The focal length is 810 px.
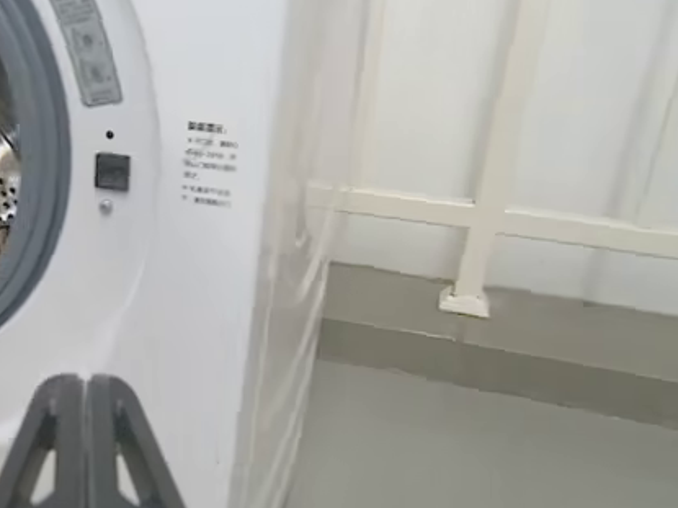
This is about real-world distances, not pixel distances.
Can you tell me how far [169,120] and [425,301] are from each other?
890mm

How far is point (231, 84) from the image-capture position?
0.409 metres

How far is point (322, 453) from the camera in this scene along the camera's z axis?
1.006 m

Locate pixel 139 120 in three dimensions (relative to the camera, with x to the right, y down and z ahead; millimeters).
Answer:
(-105, -74, 432)

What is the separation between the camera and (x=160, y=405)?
472 mm

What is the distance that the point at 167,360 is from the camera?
0.463 metres

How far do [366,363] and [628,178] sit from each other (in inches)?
16.35

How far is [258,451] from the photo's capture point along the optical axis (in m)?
0.566

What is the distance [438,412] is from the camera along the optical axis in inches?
45.91

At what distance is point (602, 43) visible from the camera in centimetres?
117.5

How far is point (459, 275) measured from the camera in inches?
47.67

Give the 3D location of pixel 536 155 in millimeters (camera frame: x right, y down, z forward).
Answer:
(251, -132, 1224)

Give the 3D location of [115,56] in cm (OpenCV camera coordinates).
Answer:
(-11.6, -10.8, 42.3)

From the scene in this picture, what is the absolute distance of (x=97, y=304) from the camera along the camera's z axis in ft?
1.554
